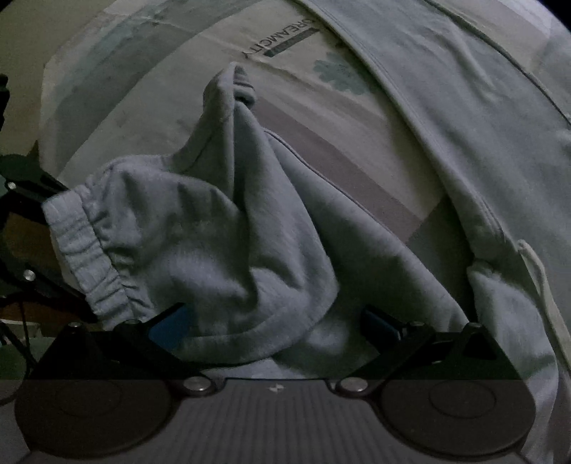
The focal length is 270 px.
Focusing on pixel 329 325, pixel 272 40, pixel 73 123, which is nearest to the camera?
pixel 329 325

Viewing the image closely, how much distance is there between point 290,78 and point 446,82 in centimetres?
16.0

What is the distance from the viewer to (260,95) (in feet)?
0.710

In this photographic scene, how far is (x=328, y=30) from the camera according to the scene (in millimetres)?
236

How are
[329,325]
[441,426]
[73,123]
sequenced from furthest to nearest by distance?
[73,123] > [329,325] > [441,426]

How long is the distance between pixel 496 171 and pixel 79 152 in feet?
1.532

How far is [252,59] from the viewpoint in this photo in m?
0.238

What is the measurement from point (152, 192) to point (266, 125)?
0.368 feet

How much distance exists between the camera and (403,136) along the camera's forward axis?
0.184 metres

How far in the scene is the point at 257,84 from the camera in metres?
0.222

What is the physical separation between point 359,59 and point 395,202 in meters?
0.167

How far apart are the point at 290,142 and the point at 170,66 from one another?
22.3 centimetres

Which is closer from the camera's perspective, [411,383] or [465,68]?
[411,383]

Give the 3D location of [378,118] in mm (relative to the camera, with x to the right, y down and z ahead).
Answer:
(78, -105, 192)

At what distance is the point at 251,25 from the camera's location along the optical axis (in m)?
0.258

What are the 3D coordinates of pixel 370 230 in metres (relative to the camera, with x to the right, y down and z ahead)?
(0.046, -0.009, 0.138)

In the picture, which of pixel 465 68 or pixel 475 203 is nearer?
pixel 475 203

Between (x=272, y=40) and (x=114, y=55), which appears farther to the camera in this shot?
(x=114, y=55)

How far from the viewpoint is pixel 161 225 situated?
0.486 ft

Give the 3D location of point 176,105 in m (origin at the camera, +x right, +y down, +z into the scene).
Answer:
(-0.115, -0.151, 0.238)

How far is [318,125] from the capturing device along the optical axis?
19.9 cm

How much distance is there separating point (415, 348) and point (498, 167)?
188 mm

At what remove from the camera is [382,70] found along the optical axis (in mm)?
203
